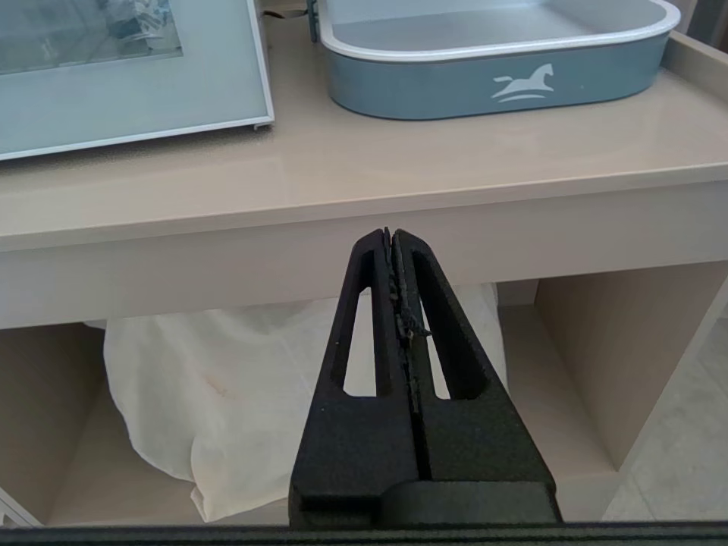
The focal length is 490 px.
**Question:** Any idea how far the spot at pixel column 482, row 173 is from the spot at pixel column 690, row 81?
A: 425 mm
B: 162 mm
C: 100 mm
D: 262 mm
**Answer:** D

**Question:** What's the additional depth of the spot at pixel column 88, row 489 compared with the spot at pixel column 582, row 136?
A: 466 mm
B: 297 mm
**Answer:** B

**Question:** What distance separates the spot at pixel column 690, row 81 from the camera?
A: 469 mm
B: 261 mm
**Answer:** A

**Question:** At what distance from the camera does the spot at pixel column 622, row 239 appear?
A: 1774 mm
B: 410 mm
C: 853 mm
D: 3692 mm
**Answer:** B

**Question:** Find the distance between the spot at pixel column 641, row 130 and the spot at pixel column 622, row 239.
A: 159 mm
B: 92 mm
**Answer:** B

